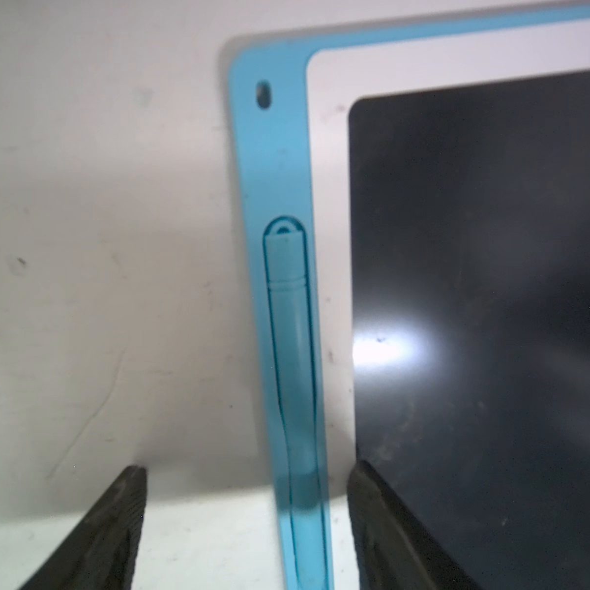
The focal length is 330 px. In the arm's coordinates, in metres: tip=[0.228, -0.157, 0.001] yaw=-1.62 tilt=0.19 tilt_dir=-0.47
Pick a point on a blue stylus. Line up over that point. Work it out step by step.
Blue stylus: at (285, 249)
Spot straight below the gripper: (248, 478)
Offset right in the image ≈ 0.008 m
Offset up in the image ≈ 0.063 m
Image right, in the arm's axes = (cos(yaw), sin(yaw)) = (cos(-1.62), sin(-1.62)) = (-0.049, -0.999)
Image up, in the arm's axes = (-sin(yaw), cos(yaw)) = (0.999, -0.049)
Move = offset right × image right + offset up × image up = 0.008 × (-0.049, -0.999) + 0.063 × (0.999, -0.049) = (0.063, -0.011) m
Goal = tip + move = (0.228, -0.157) + (0.063, -0.011) = (0.291, -0.168) m
Length of the move = √(0.063² + (-0.011)²) = 0.064 m
Lined up before moving (within 0.02 m)? 0.064 ≥ 0.02, so no
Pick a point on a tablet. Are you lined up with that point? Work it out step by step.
Tablet: at (482, 168)
Spot straight below the gripper: (248, 478)
Offset right in the image ≈ 0.049 m
Offset up in the image ≈ 0.080 m
Image right, in the arm's axes = (cos(yaw), sin(yaw)) = (cos(-1.62), sin(-1.62)) = (-0.049, -0.999)
Image up, in the arm's axes = (-sin(yaw), cos(yaw)) = (0.999, -0.049)
Move = offset right × image right + offset up × image up = 0.049 × (-0.049, -0.999) + 0.080 × (0.999, -0.049) = (0.078, -0.053) m
Goal = tip + move = (0.228, -0.157) + (0.078, -0.053) = (0.306, -0.210) m
Length of the move = √(0.078² + (-0.053)²) = 0.094 m
Lined up (within 0.02 m)? 0.094 ≥ 0.02, so no
